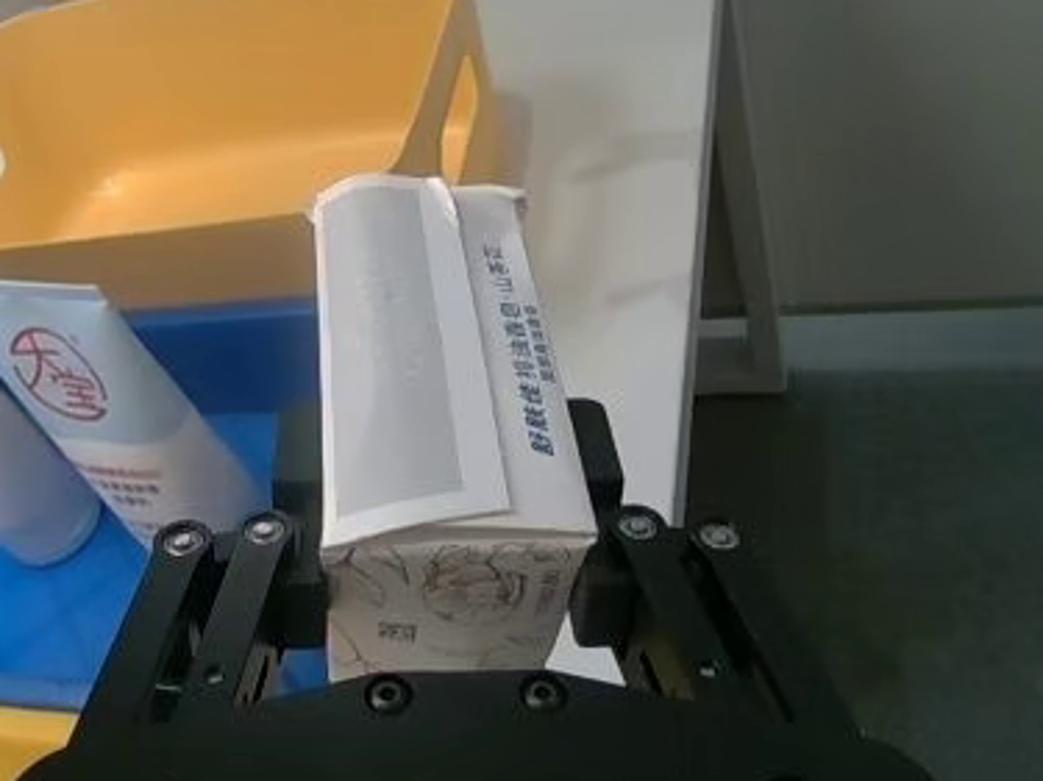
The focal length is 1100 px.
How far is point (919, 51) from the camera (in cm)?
92.3
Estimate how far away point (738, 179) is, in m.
1.041
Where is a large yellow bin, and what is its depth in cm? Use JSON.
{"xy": [168, 120], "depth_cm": 60.3}
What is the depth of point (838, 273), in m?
1.145
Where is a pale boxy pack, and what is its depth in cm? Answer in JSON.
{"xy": [460, 510], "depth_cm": 14.2}
